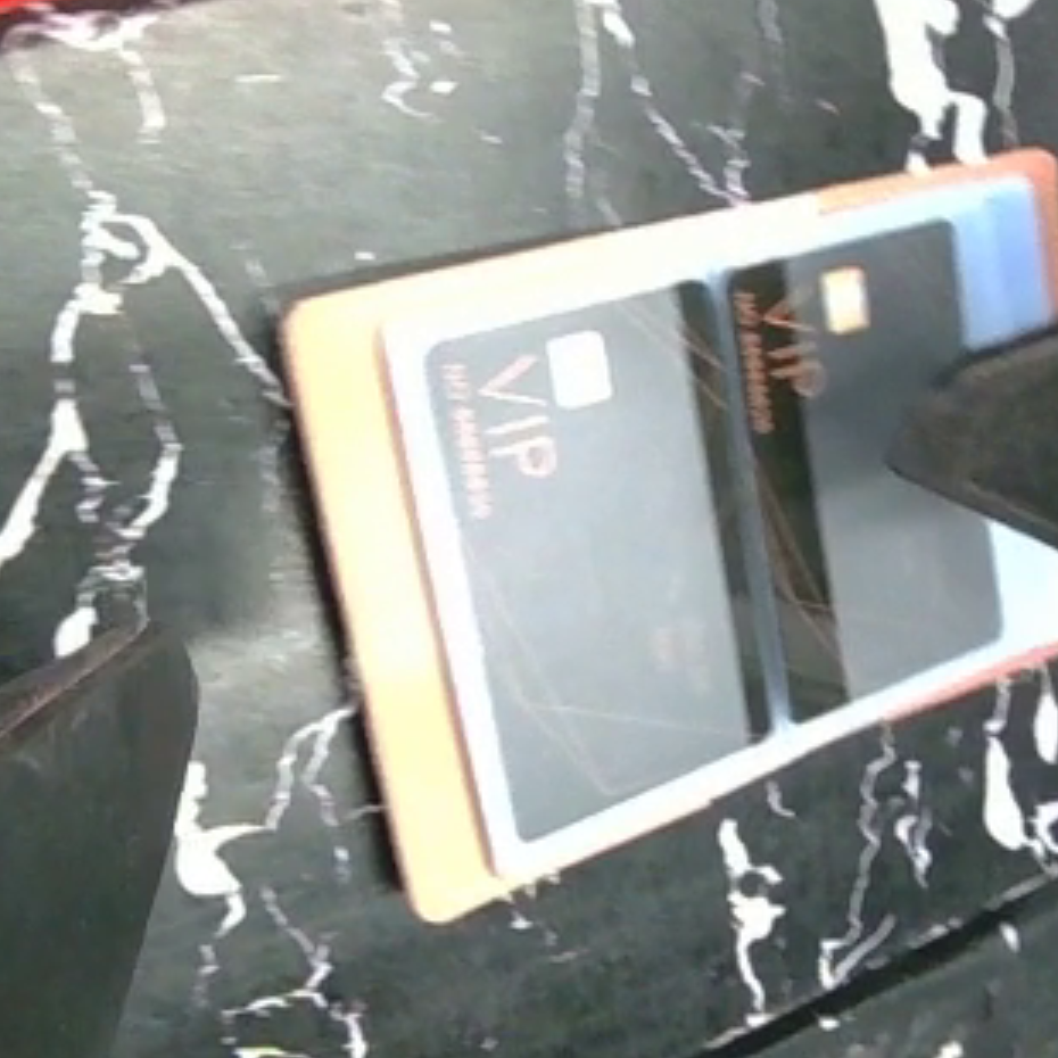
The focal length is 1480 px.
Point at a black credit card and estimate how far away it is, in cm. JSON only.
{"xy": [578, 394], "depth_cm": 24.3}
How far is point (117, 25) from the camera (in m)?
0.210
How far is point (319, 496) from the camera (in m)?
0.229
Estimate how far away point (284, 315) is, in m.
0.227
